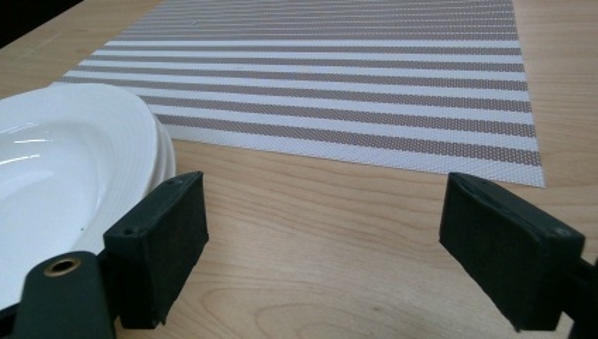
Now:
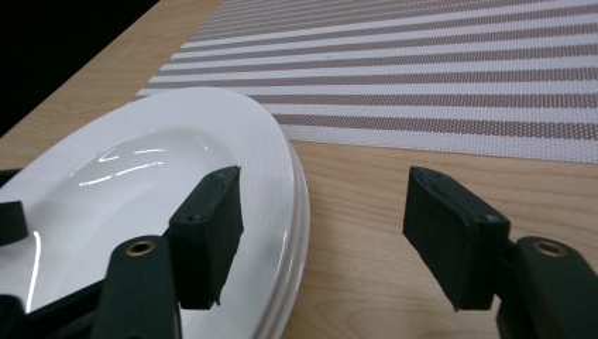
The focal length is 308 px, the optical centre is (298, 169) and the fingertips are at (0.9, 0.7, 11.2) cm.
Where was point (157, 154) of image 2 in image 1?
[38, 146]
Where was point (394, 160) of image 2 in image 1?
[284, 164]
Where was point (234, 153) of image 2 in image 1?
[117, 150]
